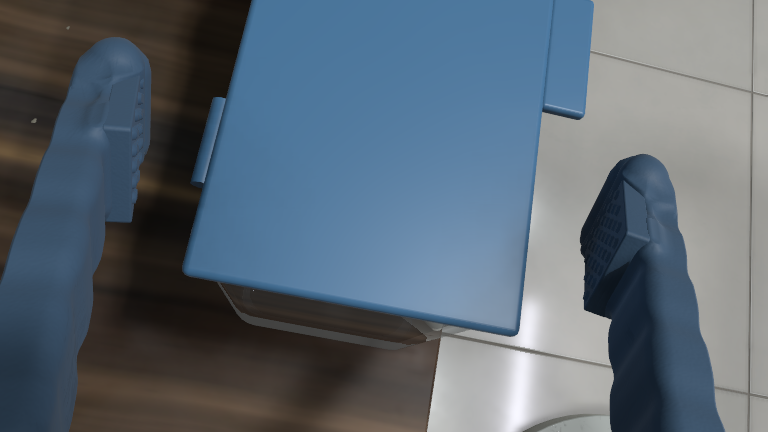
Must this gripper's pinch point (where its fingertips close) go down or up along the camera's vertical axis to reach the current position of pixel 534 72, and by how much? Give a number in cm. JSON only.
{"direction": "up", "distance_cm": 2.3}

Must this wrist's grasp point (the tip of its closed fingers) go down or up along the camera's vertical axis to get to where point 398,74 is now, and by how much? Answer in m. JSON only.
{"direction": "up", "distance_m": 0.020}

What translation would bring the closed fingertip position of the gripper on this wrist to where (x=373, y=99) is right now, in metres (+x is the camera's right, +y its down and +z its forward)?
(-0.002, -0.013, -0.004)

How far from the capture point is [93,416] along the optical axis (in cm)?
26.3

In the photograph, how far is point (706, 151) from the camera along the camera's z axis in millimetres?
1230

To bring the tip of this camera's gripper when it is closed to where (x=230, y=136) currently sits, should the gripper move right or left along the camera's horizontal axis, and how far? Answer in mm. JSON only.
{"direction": "left", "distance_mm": 39}

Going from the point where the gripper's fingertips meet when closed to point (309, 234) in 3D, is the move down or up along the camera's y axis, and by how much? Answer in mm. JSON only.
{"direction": "down", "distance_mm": 24}

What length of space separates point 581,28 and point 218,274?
127 mm

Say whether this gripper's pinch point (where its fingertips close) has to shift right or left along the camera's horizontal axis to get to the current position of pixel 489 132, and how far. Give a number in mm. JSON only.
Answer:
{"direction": "right", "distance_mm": 30}

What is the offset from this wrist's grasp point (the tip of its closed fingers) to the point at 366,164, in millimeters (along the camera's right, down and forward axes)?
(-4, 5, -9)

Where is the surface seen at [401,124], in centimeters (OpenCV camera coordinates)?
(0.5, -2.5, 17.1)

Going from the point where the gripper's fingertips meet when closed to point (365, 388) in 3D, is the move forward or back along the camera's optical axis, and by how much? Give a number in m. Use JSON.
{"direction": "forward", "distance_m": 0.108}

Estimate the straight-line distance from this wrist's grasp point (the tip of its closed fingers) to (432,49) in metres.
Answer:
0.03

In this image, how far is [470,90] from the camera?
6.97 inches

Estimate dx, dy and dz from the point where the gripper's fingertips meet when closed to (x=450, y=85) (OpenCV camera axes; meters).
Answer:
(0.019, -0.018, 0.001)

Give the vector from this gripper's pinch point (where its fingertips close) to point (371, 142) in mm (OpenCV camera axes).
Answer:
(-3, -1, -8)

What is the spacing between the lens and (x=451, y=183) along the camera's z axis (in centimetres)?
16.9

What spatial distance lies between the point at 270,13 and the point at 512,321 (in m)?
0.11

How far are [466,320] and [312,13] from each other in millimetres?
94

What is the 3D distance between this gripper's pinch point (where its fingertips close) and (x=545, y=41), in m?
0.06
